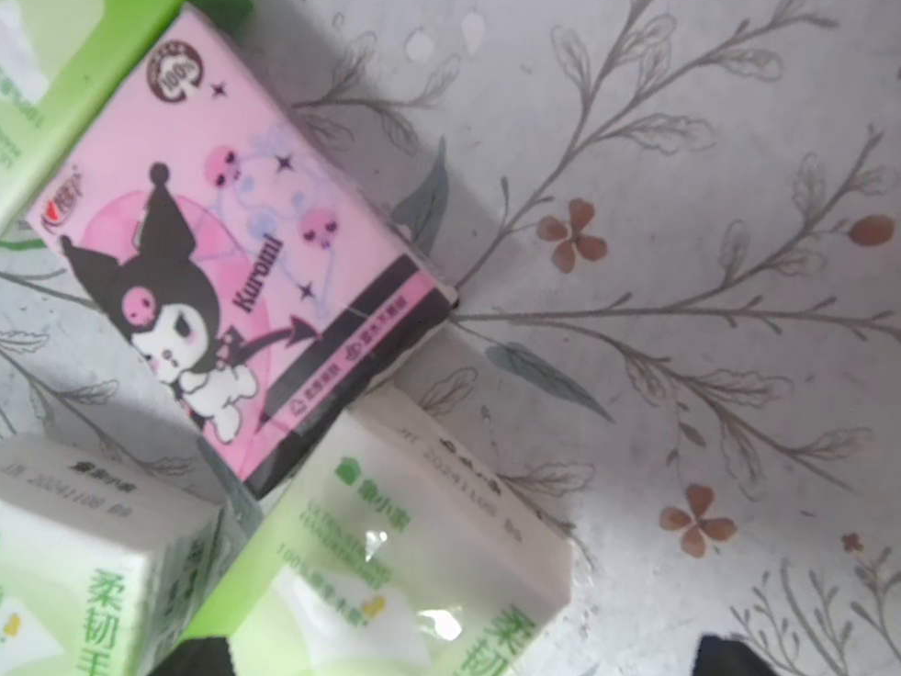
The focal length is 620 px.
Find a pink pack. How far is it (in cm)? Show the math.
Location: (231, 253)
Endpoints: (101, 112), (355, 395)
Size in pixels = sqrt((355 - 101)^2 + (395 - 112)^2) = 380 px
Physical size ≈ 7.0 cm
Distance = focal length * physical size / size in pixels = 620 * 7.0 / 380 = 11.4 cm
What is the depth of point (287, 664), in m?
0.120
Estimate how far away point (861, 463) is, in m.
0.127
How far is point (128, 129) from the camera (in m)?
0.117
